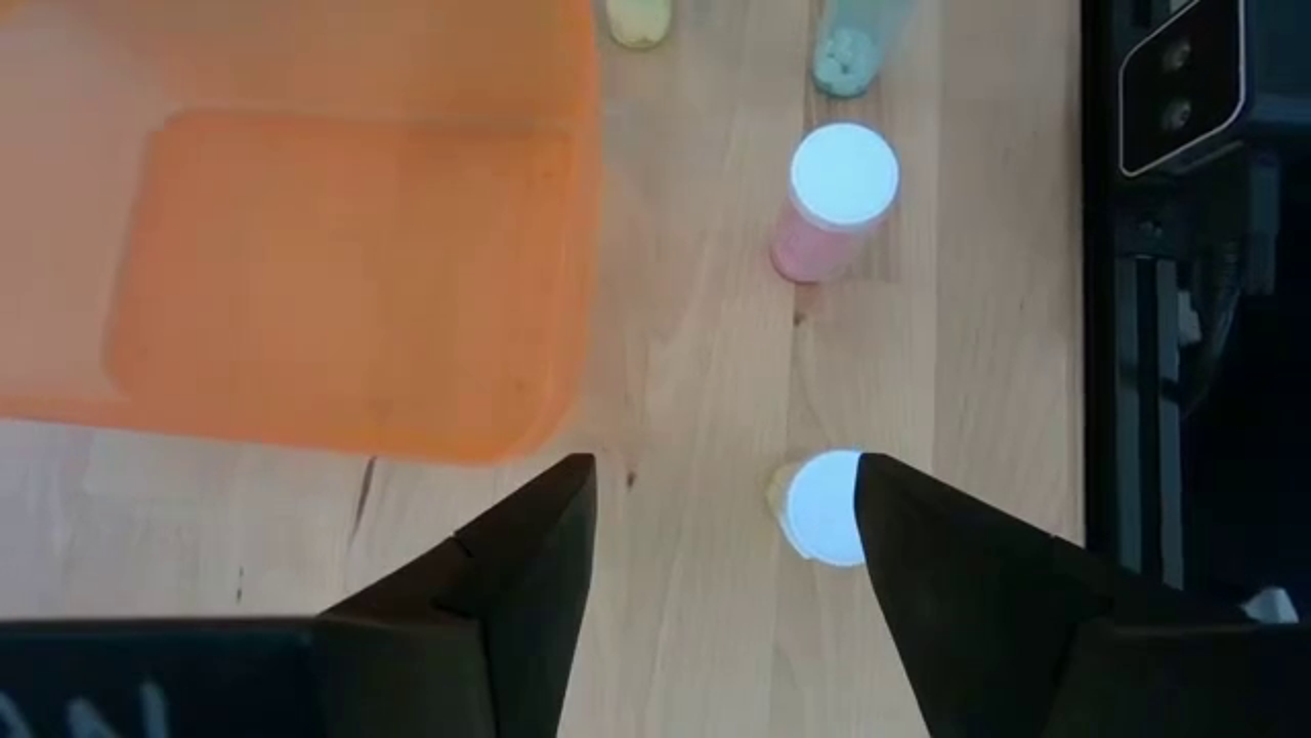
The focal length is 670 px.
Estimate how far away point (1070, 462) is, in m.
0.214
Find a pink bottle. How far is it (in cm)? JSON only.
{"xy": [840, 195], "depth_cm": 16.4}
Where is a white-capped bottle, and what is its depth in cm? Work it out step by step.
Location: (824, 505)
Endpoints: (813, 454), (815, 560)
Apparent span = sqrt((815 - 813)^2 + (560 - 454)^2) = 106 px
True span ≈ 2.4 cm
Distance = focal length * true span / apparent span = 670 * 2.4 / 106 = 15.2 cm
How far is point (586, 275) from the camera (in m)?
0.228
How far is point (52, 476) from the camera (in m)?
0.225
